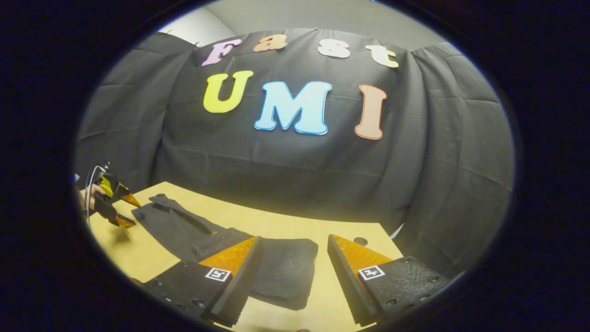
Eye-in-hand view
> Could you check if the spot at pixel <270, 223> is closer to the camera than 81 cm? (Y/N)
Y
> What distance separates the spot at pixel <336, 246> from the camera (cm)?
11.3 cm
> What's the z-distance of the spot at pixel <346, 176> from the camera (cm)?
61.5 cm
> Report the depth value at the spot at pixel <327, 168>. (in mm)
620 mm
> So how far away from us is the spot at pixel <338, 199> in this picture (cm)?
63.4 cm
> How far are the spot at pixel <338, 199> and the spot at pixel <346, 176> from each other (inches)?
4.9 in
